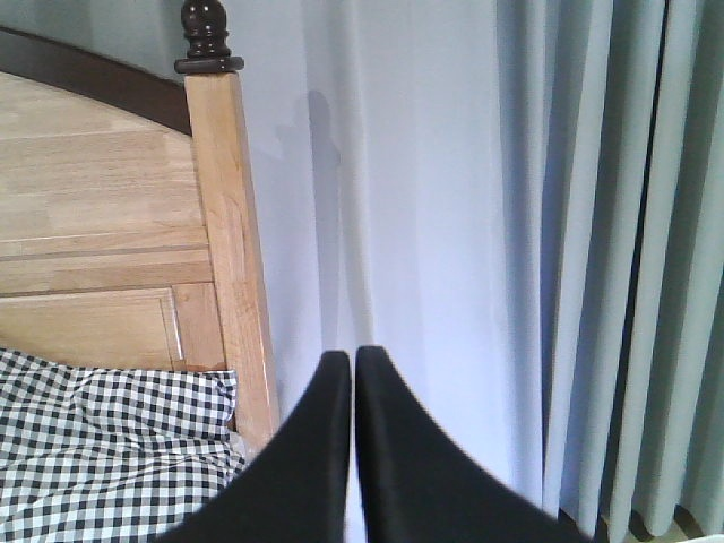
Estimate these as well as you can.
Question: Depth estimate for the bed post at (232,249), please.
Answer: 0.75 metres.

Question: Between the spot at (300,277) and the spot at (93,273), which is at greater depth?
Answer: The spot at (300,277).

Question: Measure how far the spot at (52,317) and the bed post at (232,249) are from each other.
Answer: 0.26 metres.

